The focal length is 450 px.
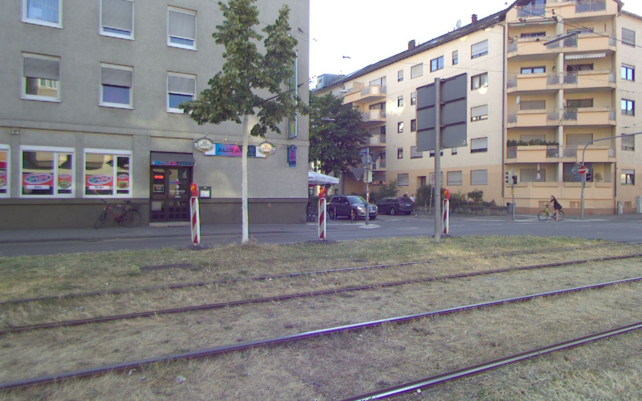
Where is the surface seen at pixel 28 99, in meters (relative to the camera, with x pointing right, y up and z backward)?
(-10.68, 3.57, -17.02)

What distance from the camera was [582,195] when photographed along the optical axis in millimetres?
33596

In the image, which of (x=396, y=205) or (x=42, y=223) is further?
(x=396, y=205)

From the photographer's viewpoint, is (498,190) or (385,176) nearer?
(498,190)

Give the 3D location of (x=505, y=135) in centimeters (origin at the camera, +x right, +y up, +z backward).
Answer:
(1567, 530, -3707)

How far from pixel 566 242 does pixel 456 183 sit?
30.8m

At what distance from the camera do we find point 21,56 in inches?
668

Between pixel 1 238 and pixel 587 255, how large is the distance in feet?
52.5

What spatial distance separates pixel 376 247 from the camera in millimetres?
10139

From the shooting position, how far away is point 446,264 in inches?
331

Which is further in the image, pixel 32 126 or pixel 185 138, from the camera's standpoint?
pixel 185 138

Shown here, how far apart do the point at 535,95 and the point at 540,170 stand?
606 cm

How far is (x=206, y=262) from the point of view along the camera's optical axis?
8.40 meters

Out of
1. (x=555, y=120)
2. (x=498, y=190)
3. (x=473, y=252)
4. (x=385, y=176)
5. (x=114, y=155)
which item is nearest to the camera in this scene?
(x=473, y=252)

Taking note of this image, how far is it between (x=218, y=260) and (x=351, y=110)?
40652mm

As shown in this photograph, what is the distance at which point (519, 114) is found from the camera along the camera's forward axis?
3479 cm

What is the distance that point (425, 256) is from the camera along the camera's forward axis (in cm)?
902

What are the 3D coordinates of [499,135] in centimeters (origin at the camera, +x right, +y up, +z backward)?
(1516, 530, -3710)

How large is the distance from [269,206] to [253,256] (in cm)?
1275

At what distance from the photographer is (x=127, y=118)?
730 inches

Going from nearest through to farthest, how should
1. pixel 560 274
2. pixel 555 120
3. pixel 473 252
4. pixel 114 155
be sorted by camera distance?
pixel 560 274 → pixel 473 252 → pixel 114 155 → pixel 555 120

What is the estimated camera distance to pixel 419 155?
46082 millimetres

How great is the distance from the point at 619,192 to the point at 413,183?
1874 centimetres
